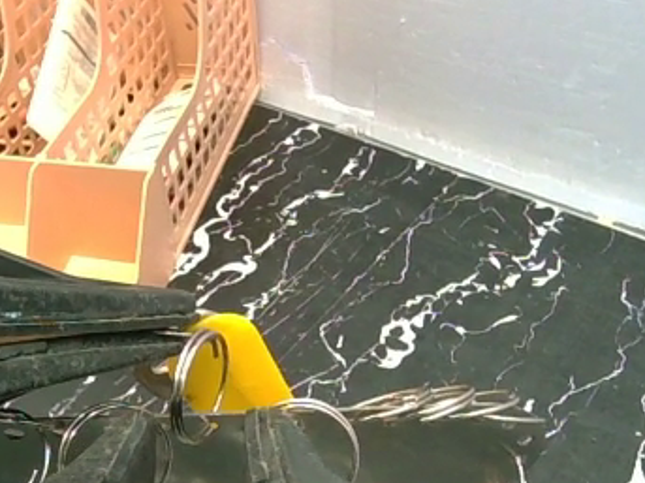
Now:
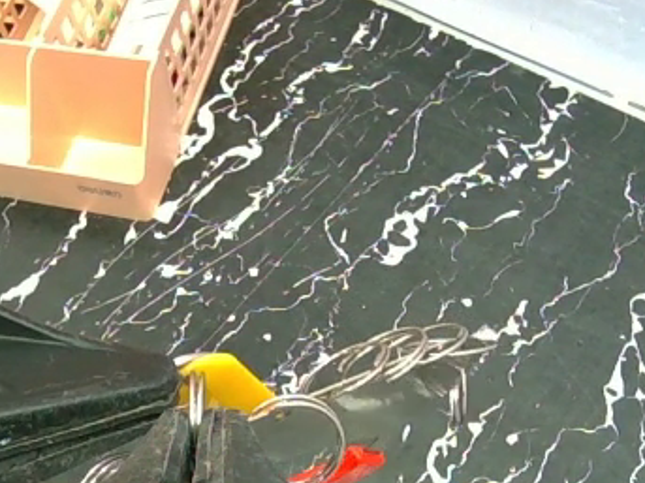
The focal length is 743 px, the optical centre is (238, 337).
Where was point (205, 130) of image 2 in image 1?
[201, 249]
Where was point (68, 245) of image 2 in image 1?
hidden
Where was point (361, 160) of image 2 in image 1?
[355, 273]
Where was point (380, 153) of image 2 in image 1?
[374, 266]
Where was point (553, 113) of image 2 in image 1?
[541, 229]
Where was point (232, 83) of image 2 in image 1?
[227, 208]
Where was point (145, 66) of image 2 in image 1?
[142, 176]
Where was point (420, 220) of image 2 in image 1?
[417, 326]
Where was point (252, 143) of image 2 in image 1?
[247, 260]
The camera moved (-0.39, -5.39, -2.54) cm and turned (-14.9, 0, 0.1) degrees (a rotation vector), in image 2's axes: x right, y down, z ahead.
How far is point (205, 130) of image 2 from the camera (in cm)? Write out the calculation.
Match in image 1: (201, 249)
Lens distortion: small
With the camera's turn undone = (201, 249) rotated by (14.9, 0, -0.1) degrees = (198, 42)
Shift in y = 42 - 130 = -88 px
Pixels from centre = 42 - 337 = -295 px
Depth = (focal length * move down - pixels from centre * move ahead) / shift = (743 * (-5.39) - (-295) * (-2.54)) / (-88) = (-4004.77 - 749.3) / (-88) = -4754.07 / (-88) = 54.0 cm
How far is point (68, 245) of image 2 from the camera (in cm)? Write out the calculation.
Match in image 1: hidden, so can't triangulate
Estimated depth ~ 51.0 cm
